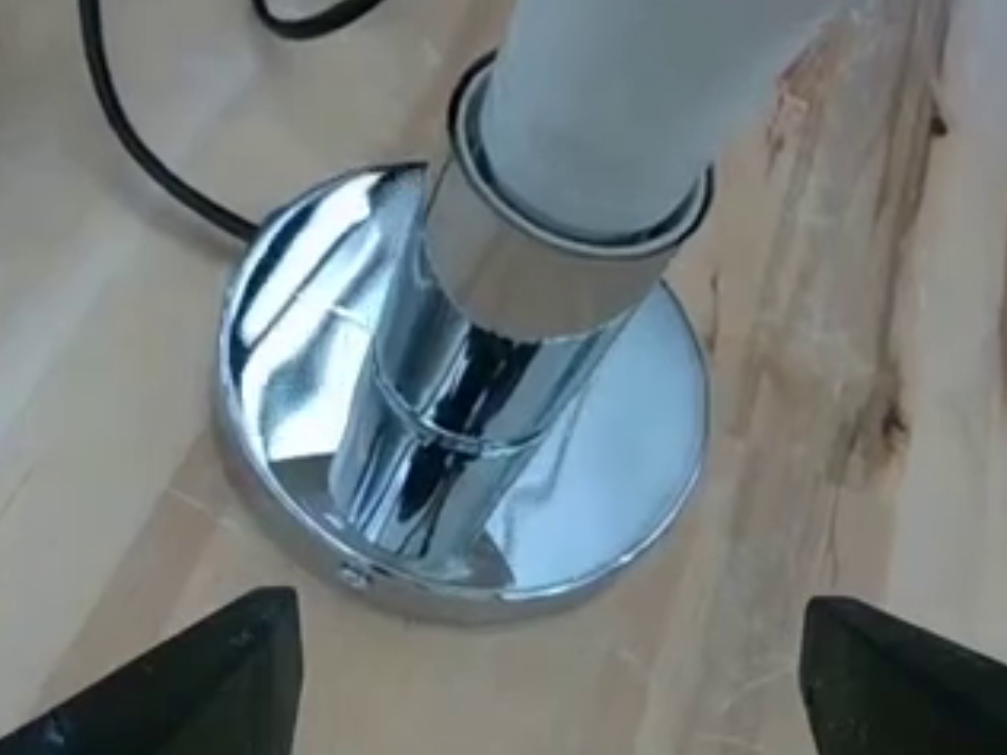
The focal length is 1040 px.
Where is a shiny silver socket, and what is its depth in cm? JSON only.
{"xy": [466, 396], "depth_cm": 17.5}
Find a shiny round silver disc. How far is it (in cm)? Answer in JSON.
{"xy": [600, 492], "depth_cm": 19.6}
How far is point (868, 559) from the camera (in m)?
0.218
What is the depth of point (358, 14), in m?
0.237
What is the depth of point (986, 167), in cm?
28.2
